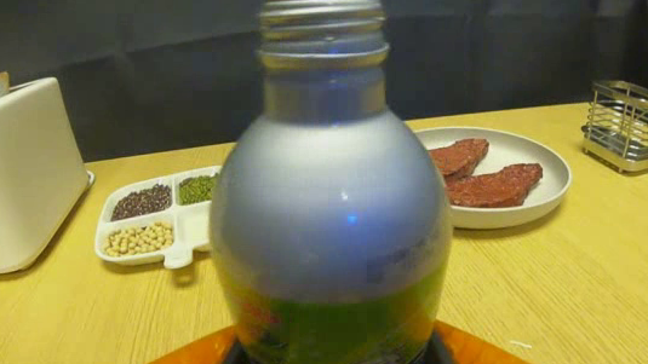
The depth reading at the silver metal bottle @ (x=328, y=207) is 7.2 cm.
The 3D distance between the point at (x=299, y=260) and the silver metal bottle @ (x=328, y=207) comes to 1.3 cm.
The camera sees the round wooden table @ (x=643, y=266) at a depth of 21.9 cm.
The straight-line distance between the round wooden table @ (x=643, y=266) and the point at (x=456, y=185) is 18.5 cm.
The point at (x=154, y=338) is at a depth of 21.4 cm.
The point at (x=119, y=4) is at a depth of 49.6 cm.
